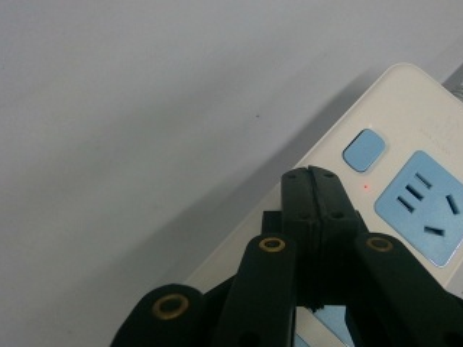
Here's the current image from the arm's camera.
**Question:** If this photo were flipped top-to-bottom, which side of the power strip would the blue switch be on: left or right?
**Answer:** left

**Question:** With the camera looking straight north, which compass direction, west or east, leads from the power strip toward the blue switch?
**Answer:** west

